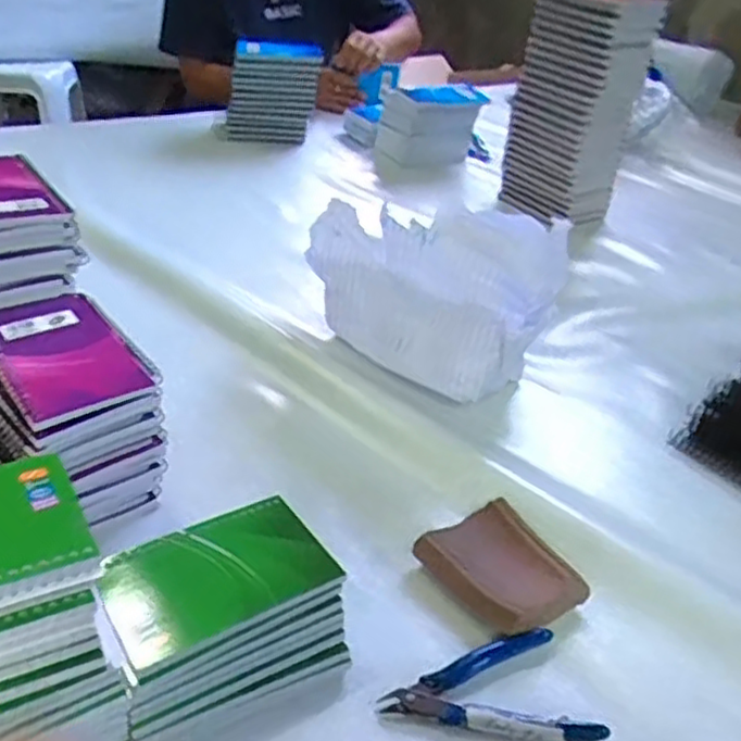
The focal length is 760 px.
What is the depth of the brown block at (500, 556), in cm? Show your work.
Edge pixels: (413, 544), (589, 594)
Physical span: about 12.2 cm
Span in the image = sqrt((589 - 413)^2 + (594 - 544)^2) = 183 px
Depth = focal length * physical span / span in the image = 760 * 12.2 / 183 = 50.7 cm
